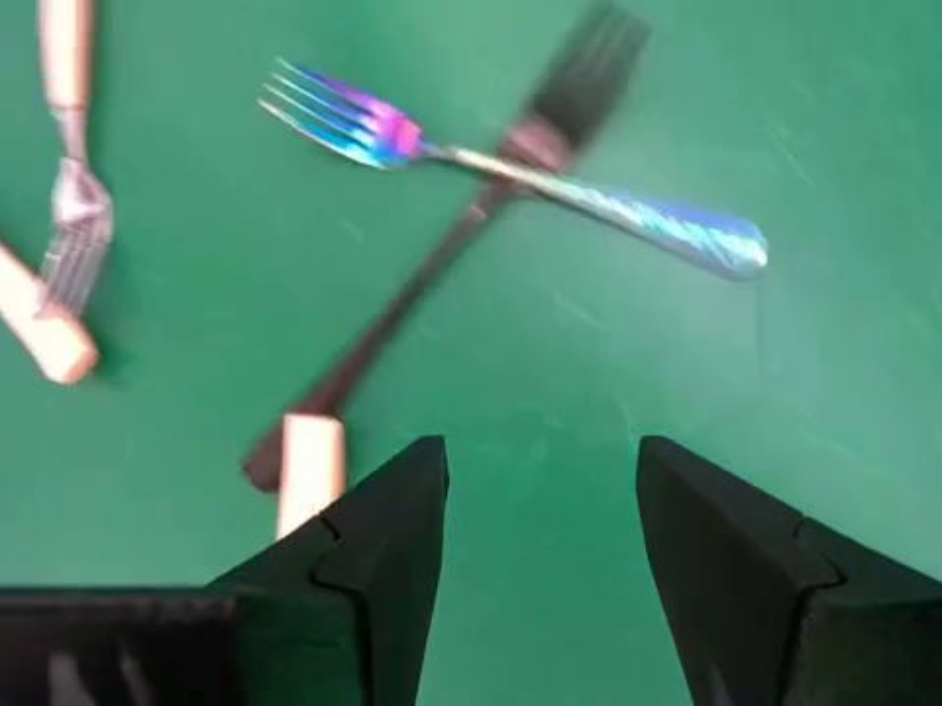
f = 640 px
In this photo, which way should my eyes move to go from the blue-iridescent fork at (328,110) to the dark fork at (577,91), right or left?
right
Seen from the camera, in which direction would pushing the blue-iridescent fork at (328,110) sideways first bring it nearer to the dark fork at (577,91): left or right?
right
